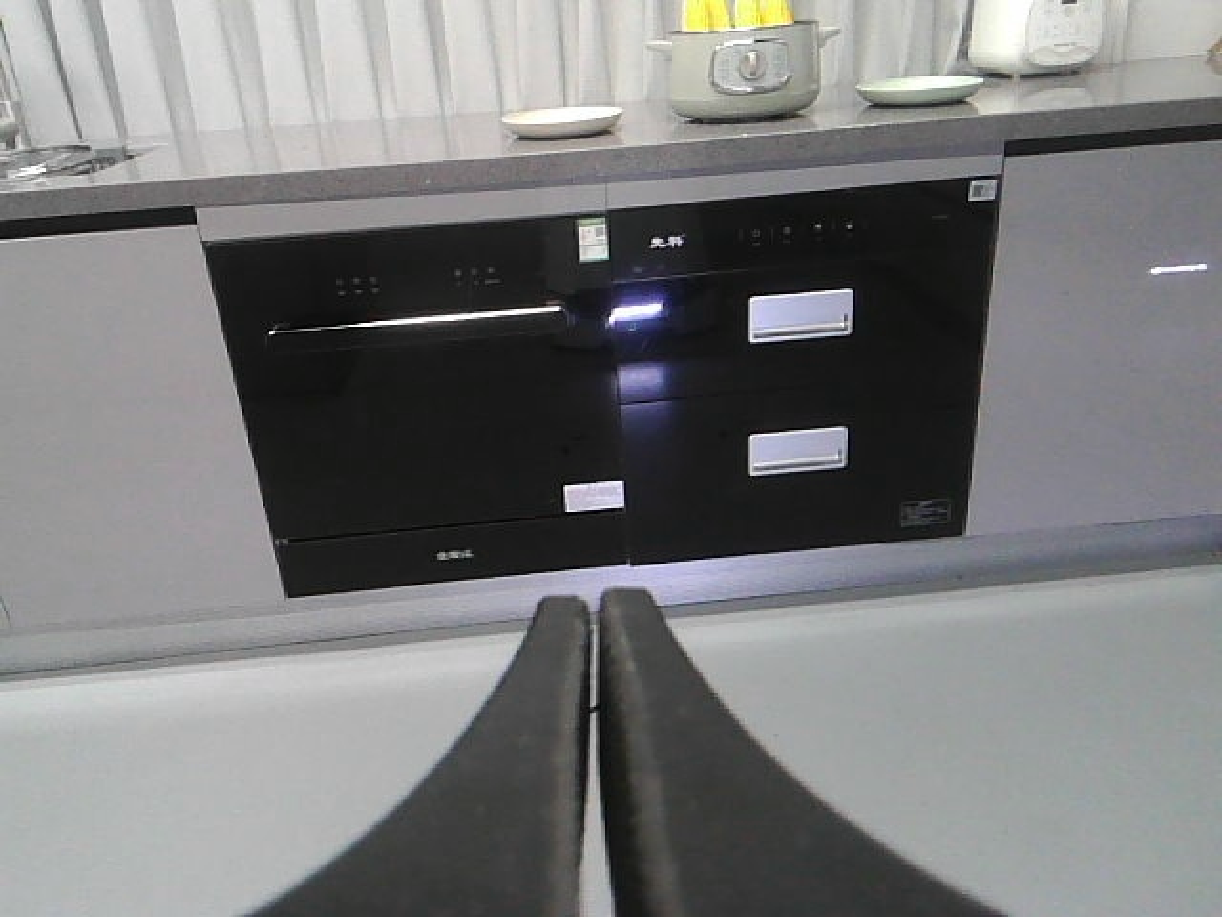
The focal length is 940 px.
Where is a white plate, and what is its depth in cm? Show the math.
Location: (587, 119)
Edge pixels: (507, 126), (617, 118)
Apparent span = sqrt((617 - 507)**2 + (126 - 118)**2) = 110 px
Actual span ~ 17.1 cm
Distance = focal length * actual span / apparent span = 940 * 17.1 / 110 = 146.1 cm
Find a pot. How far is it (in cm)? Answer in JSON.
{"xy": [732, 75], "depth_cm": 141.0}
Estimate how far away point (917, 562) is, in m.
1.680
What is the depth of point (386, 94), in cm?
190.2
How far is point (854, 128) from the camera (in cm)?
134.5
